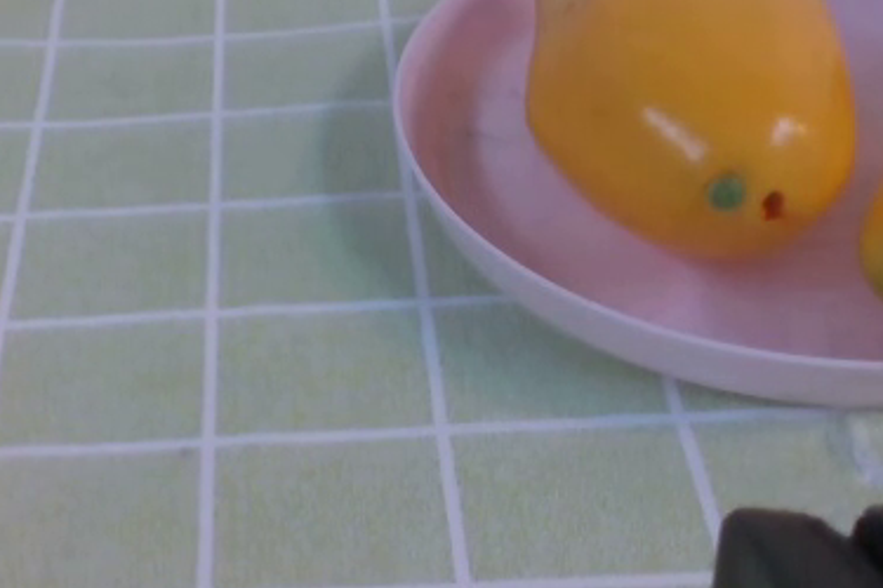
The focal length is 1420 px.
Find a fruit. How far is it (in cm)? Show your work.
Pixel: (691, 102)
Edges: (528, 77), (848, 77)
Apparent span = 848 − 528 = 320 px
Actual span ≈ 6.6 cm
Depth = focal length × actual span ÷ apparent span = 1420 × 6.6 ÷ 320 = 29.3 cm
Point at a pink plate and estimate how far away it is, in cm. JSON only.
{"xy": [794, 330], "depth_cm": 30.8}
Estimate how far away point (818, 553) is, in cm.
9.7
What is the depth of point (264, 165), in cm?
36.8
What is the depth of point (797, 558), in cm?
9.7
